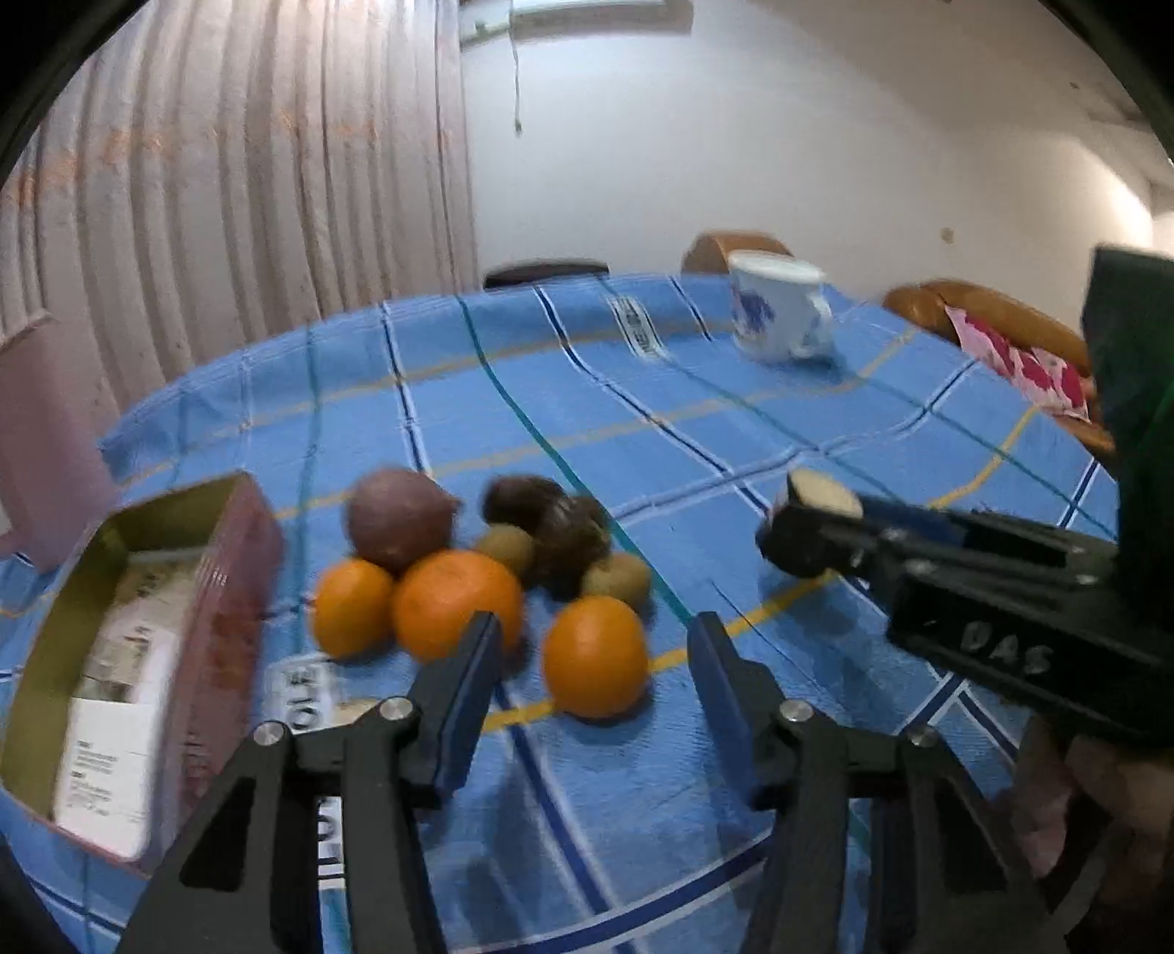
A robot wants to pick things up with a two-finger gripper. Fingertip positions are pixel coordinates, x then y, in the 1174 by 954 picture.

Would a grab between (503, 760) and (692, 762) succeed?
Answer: No

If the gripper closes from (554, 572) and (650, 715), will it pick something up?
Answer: No

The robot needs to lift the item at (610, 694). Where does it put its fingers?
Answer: [[510, 674], [677, 668]]

